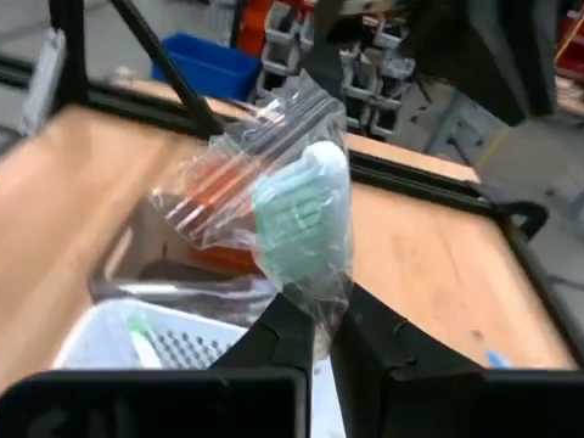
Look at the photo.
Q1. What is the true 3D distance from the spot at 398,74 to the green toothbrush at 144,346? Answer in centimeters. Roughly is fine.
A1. Around 214 centimeters

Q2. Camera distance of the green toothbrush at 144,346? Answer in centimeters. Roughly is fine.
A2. Around 26 centimeters

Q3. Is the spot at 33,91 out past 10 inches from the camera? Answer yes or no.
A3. Yes

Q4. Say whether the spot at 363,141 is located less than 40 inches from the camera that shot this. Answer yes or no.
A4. Yes

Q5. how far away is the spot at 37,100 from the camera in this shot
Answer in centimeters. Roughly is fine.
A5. Around 53 centimeters

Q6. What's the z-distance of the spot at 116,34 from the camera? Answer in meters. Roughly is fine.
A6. Around 2.99 meters

